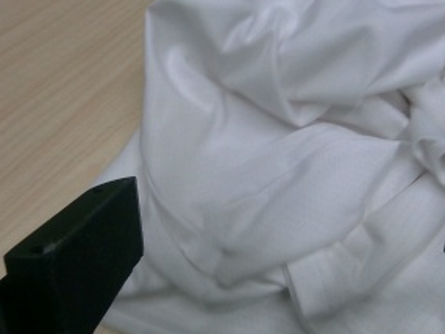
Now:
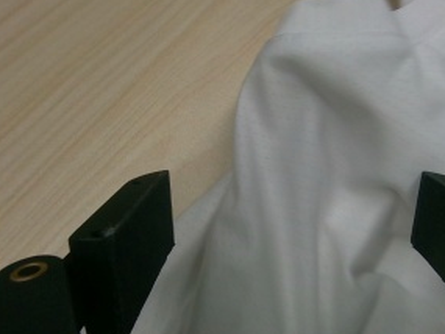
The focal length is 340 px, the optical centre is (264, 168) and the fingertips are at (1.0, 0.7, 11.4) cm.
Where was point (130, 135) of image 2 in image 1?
[67, 159]
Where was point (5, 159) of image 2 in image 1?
out of view
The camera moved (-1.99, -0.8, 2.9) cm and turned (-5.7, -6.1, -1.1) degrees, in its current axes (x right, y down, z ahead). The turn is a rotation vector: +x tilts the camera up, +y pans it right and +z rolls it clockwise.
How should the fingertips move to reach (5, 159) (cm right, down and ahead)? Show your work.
Match in image 1: out of view, so can't triangulate
Depth ≈ 14.1 cm
Right of the camera ≈ -10.9 cm
Down from the camera ≈ -0.4 cm
Offset = (right, down, depth) − fingertips = (-10.9, -0.4, 14.1) − (1.0, 0.7, 11.4) = (-11.9, -1.1, 2.7) cm
Would the fingertips close on that exact spot? no
